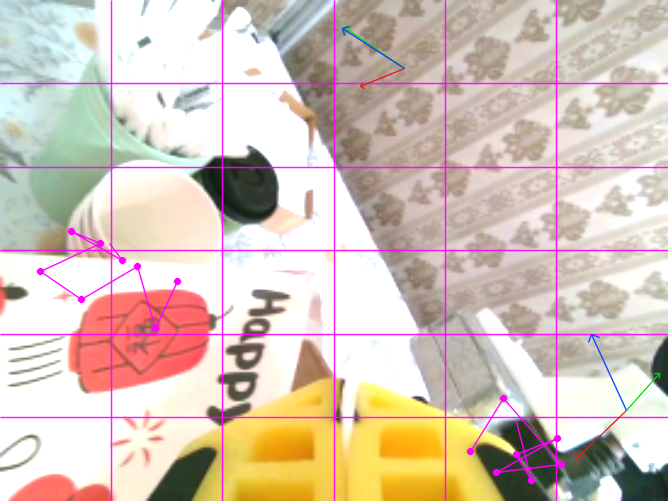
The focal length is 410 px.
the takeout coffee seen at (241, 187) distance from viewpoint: 383 mm.
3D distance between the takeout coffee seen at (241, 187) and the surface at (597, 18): 536 mm.
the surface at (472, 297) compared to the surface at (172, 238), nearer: The surface at (172, 238).
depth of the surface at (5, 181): 350 mm.
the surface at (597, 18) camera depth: 545 mm.
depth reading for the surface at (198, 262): 294 mm.
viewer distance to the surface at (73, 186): 329 mm.
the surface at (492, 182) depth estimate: 680 mm.
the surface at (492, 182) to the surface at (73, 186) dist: 593 mm.
